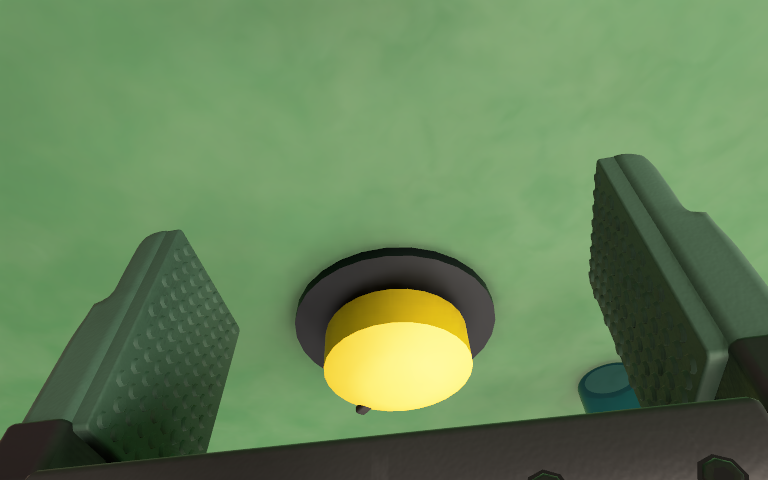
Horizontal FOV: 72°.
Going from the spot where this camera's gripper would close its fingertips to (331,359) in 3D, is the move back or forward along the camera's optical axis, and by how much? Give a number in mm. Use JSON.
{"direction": "forward", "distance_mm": 210}

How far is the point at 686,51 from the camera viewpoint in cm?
26.3

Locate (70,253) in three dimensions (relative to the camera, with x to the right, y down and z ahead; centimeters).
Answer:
(-19.8, 0.9, 33.4)

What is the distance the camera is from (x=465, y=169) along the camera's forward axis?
0.304 metres

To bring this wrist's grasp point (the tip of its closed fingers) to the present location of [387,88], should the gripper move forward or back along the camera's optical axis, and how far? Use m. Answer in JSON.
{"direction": "forward", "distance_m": 0.139}

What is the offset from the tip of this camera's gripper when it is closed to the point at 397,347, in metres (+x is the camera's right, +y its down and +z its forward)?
(0.006, 0.062, 0.194)

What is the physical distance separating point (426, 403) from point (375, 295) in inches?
3.42

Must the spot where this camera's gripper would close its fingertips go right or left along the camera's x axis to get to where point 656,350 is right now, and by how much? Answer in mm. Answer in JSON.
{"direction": "right", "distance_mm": 45}

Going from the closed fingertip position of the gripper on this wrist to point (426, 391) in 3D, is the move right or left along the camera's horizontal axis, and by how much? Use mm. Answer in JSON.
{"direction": "right", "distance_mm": 26}

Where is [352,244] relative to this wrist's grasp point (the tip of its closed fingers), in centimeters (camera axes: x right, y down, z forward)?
(-2.2, -0.1, 20.7)

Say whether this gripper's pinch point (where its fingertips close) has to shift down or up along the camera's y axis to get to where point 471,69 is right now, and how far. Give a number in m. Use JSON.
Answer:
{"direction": "up", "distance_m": 0.089}

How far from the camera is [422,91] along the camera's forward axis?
0.272 meters

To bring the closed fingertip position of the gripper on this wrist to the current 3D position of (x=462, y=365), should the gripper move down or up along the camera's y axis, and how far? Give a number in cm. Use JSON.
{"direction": "down", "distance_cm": 7.8}

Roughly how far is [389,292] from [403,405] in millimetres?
80

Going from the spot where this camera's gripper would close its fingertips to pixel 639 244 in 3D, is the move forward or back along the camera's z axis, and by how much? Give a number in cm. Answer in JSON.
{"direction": "back", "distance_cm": 3.7}

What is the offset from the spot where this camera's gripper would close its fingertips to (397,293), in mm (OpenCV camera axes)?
(6, 31, 209)

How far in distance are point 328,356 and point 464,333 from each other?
0.090 metres

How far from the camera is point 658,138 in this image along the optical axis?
11.63 inches

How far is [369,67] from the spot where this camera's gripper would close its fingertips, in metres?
0.159

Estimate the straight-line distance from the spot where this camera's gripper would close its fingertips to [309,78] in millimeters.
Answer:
163
